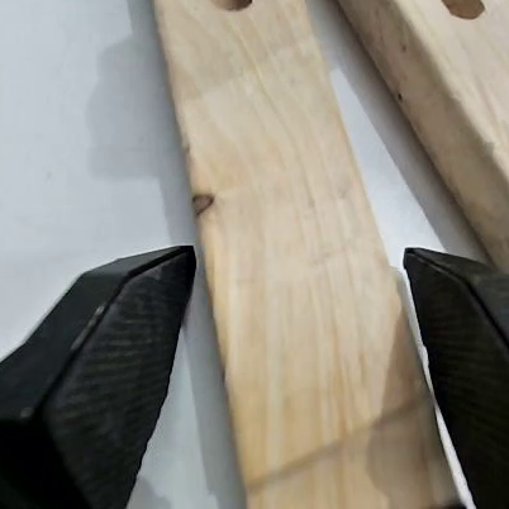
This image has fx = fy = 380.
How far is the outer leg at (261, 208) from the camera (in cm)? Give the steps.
Actual size ~ 3.9 cm
Edges: (196, 221), (363, 189)
Size in pixels = sqrt((363 - 196)**2 + (221 - 189)**2) = 170 px
Distance = focal length * actual size / size in pixels = 380 * 3.9 / 170 = 8.7 cm
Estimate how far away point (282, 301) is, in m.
0.081
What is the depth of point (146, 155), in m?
0.111
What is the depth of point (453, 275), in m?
0.076
